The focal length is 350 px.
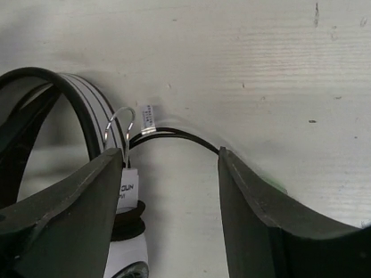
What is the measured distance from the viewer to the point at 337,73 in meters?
0.225

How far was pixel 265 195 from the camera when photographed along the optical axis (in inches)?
3.79

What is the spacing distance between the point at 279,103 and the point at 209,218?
9.9 cm

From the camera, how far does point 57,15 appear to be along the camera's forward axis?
11.12 inches

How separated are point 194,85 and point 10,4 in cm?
18.2

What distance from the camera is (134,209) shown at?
240 millimetres

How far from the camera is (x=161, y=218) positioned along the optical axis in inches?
10.88

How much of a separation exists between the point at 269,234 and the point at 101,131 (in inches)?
6.79

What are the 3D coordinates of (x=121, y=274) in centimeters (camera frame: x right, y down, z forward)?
(-3.9, 8.3, 21.9)

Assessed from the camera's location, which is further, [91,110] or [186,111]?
[186,111]

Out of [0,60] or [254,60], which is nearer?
[254,60]

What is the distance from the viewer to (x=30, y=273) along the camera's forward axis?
2.48 inches

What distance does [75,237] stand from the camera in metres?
0.089

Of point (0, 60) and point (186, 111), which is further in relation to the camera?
point (0, 60)

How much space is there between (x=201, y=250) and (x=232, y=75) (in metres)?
0.133

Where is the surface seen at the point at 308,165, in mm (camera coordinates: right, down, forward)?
(84, 18, 238)

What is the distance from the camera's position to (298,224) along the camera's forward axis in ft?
0.243

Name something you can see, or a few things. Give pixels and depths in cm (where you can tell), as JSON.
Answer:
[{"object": "headband", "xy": [81, 101], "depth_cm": 22.6}, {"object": "white earcup", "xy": [126, 255], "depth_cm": 22.5}, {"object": "white tag", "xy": [148, 118], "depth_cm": 26.9}, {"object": "thin black cable", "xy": [176, 134]}]
